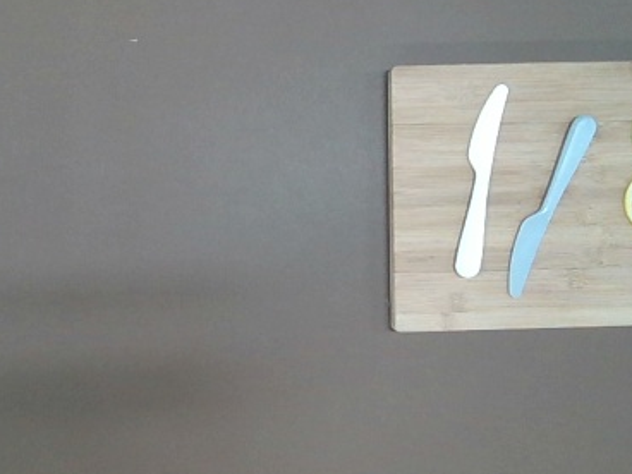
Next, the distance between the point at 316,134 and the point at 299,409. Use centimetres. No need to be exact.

25 centimetres

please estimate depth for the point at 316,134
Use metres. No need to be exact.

0.60 metres

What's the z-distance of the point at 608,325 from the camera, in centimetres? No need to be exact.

64 centimetres

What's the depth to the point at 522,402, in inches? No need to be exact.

25 inches

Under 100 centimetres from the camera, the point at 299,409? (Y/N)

Y

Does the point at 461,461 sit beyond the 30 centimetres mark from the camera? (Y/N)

Y

